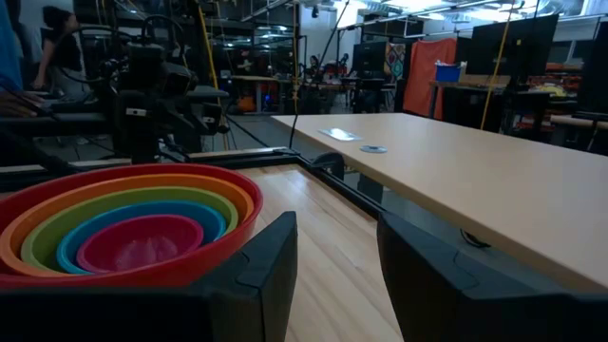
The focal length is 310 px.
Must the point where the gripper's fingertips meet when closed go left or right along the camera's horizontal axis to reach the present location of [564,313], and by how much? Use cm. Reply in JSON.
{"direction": "right", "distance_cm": 2.0}

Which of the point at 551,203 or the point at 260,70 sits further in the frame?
the point at 260,70

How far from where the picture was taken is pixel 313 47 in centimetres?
544.4

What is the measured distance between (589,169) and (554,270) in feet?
1.834

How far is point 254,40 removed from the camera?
17.033 feet

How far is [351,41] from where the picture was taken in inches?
210.30

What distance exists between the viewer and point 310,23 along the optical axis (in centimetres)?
537.1

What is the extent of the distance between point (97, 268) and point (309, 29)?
571.6 cm

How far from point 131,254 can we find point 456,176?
611 mm

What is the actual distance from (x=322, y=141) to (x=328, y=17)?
522.7cm

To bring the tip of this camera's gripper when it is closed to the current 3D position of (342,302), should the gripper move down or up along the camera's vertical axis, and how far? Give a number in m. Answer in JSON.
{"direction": "down", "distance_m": 0.124}

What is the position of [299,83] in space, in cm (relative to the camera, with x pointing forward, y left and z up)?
(491.7, 10.3, 142.9)

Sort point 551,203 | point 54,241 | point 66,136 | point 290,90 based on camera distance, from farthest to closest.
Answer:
point 290,90
point 66,136
point 551,203
point 54,241

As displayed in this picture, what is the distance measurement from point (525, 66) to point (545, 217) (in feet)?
8.460

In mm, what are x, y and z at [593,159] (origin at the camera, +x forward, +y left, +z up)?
(841, -793, 37)

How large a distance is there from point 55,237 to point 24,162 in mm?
468

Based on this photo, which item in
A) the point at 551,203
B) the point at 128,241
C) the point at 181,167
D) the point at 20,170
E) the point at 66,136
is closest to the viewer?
the point at 128,241

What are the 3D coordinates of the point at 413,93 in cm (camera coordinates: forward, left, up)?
(411.8, -144.4, 106.0)

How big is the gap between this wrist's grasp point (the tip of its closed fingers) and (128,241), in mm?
323

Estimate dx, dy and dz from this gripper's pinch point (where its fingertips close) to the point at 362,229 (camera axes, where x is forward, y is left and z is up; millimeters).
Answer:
(388, -80, -73)

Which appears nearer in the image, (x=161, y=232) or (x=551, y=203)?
(x=161, y=232)

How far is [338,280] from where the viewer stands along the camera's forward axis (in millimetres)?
372

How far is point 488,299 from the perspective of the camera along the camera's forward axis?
51 millimetres

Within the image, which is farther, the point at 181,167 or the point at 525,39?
the point at 525,39

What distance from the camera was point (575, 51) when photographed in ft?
12.938

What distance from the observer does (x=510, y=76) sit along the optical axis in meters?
2.559

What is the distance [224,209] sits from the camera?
0.360 metres
